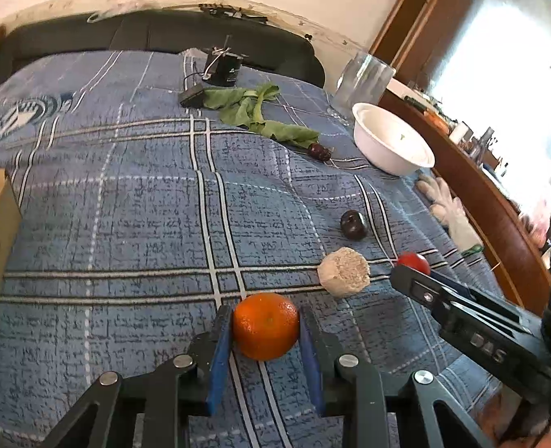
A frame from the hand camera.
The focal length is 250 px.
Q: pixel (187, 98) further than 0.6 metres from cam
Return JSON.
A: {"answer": false}
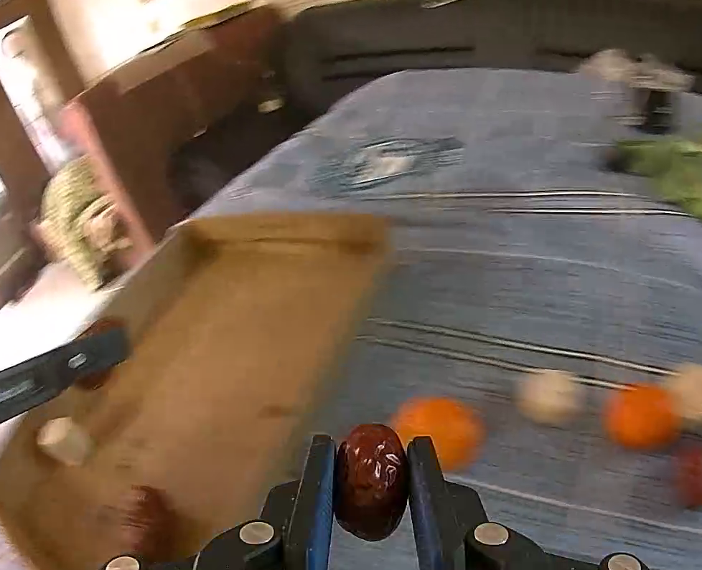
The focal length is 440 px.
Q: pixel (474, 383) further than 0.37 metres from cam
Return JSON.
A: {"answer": false}
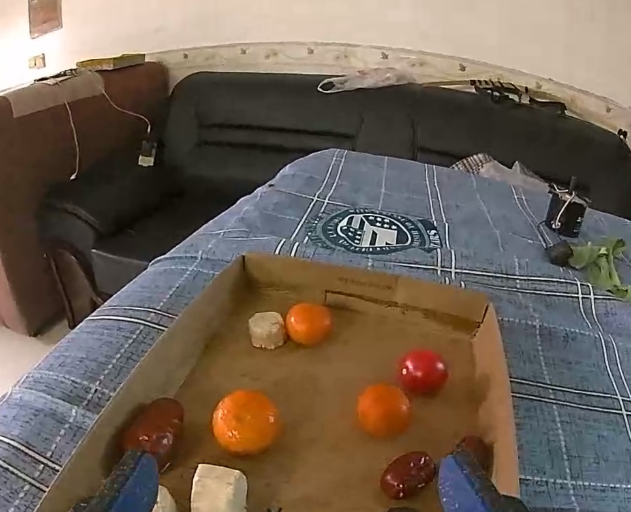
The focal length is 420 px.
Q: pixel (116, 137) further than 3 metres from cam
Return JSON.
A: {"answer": false}
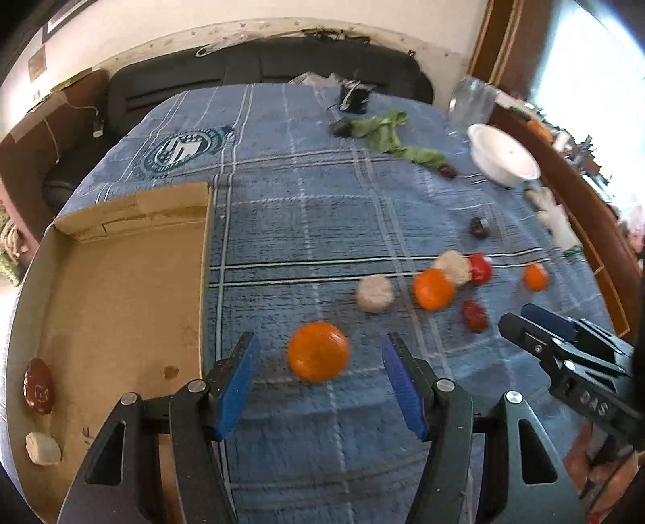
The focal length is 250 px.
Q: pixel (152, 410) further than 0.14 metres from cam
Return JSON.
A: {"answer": false}
